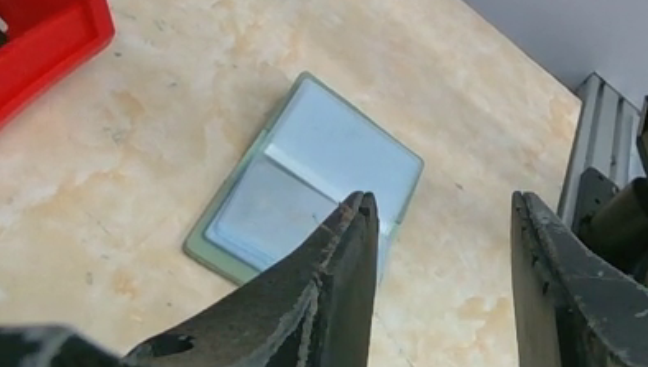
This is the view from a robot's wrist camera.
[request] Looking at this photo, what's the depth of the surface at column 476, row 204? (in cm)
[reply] Around 52.1 cm.
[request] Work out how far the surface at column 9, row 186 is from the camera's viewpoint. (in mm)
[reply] That's 346 mm.
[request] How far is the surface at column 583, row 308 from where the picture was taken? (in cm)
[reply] The camera is 8.3 cm from the surface at column 583, row 308.
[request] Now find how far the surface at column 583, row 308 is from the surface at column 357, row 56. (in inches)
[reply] roughly 19.4 in
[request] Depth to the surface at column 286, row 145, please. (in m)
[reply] Approximately 0.434 m.
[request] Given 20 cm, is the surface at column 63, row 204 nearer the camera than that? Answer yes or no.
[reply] No.
